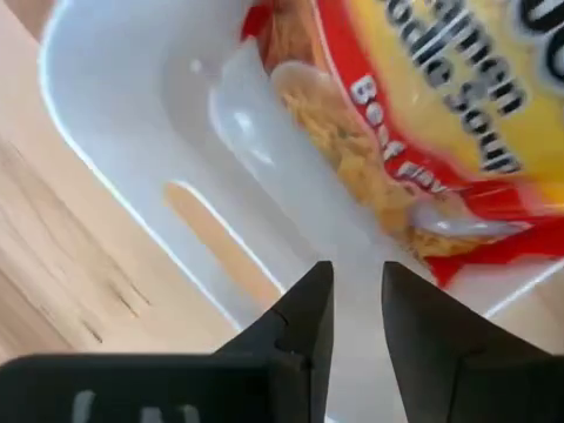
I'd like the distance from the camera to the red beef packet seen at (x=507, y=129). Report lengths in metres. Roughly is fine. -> 0.08
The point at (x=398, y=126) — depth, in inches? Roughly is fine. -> 4
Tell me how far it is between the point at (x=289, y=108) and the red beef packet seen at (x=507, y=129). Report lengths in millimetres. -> 74
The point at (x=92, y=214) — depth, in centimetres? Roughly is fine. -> 20
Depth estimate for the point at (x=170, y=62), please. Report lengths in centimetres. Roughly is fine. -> 17
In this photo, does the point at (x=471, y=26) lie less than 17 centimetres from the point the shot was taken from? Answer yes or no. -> Yes.
